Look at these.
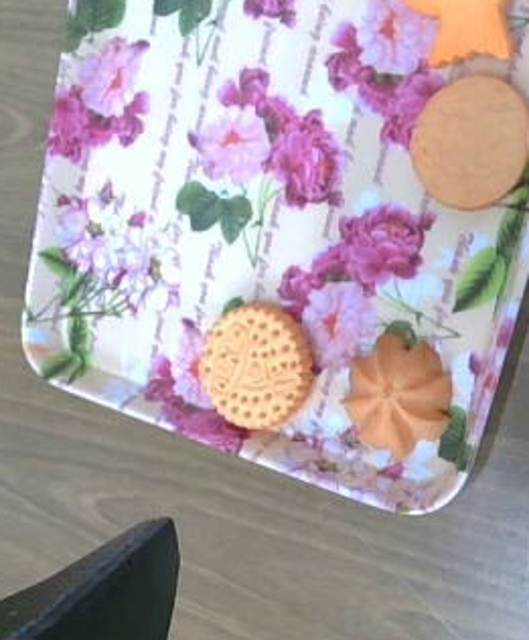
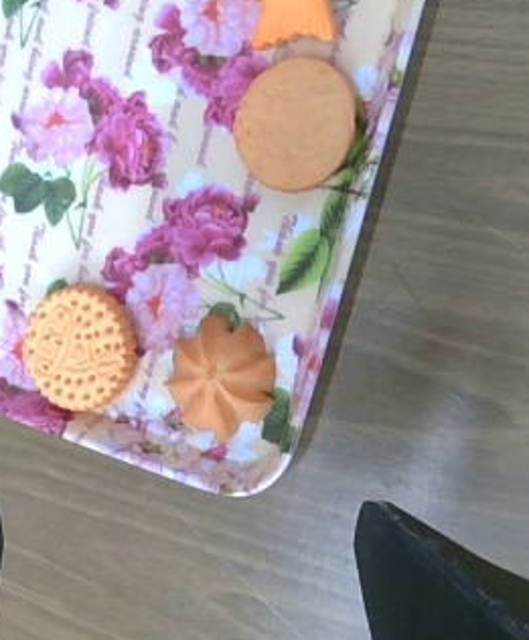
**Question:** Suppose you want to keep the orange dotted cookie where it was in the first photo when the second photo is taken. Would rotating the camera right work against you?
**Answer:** Yes

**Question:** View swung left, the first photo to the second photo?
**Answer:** No

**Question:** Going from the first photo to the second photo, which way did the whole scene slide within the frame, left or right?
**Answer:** Left

